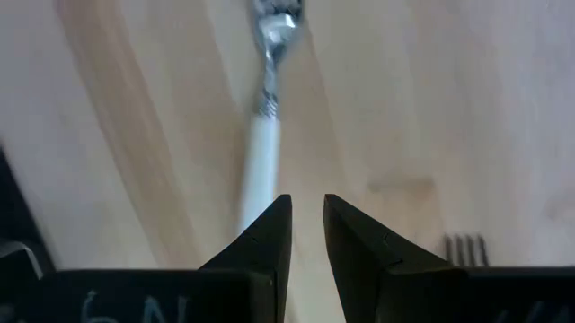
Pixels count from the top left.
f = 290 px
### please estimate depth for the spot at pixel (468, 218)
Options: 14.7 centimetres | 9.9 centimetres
14.7 centimetres

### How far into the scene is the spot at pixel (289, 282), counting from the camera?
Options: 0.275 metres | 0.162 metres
0.162 metres

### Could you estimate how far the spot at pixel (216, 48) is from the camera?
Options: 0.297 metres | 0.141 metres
0.141 metres

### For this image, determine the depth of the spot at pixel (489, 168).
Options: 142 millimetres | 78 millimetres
142 millimetres

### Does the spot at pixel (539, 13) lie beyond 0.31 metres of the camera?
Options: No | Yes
No

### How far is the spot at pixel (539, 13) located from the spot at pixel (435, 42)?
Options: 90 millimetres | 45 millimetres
45 millimetres

